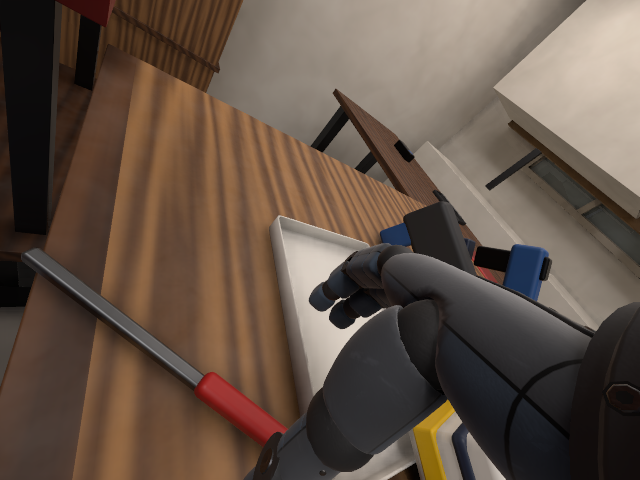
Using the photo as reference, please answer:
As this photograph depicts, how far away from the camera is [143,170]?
298 millimetres

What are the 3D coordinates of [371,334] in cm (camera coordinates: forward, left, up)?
(7.2, -1.4, -2.6)

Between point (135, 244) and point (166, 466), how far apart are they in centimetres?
17.7

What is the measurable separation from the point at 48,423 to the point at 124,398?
36 millimetres

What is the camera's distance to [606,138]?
171.5cm

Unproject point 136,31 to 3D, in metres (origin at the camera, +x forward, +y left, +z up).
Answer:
(1.281, 0.917, 1.042)

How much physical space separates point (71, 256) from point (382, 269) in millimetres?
244

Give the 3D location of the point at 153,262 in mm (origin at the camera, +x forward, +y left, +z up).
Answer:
(242, 157, -21)

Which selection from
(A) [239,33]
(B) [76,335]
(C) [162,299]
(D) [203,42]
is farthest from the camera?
(A) [239,33]

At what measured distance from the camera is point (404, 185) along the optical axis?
53.23 inches

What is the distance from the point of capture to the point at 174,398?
19.1 cm

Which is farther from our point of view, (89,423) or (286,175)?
(286,175)

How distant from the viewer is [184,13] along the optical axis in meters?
1.281

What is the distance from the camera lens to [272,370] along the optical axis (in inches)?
9.86

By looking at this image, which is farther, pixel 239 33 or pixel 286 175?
pixel 239 33

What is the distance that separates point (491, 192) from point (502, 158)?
0.370m

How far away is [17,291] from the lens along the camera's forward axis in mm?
740

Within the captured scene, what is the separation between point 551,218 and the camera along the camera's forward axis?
7.733 ft

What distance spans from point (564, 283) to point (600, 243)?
41.2 cm

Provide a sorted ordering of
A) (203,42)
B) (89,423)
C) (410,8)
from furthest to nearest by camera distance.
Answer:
(410,8), (203,42), (89,423)

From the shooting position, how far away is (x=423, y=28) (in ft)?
6.701

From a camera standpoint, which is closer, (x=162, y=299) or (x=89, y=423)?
(x=89, y=423)

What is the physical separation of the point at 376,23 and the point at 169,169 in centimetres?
228.8
